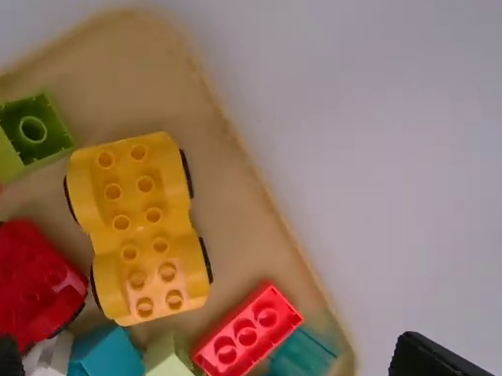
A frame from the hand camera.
Question: Teleop here, how wide is the longer red block @ (247, 336) so I can set the jaws in centimetres?
Answer: About 3.4cm

Question: From the image, estimate how long the longer red block @ (247, 336) really is. I need it in centimetres.
Answer: About 6.4cm

Question: Depth to the longer red block @ (247, 336), please. I need it in centimetres.
Answer: About 22.8cm

Question: Estimate the true distance between the tan tray @ (129, 67) and the pale green block @ (175, 369). I need it in centimetres.
Answer: About 16.3cm

Question: Need depth of the pale desk @ (405, 174) from the camera. I need it in centimetres.
Answer: About 24.0cm

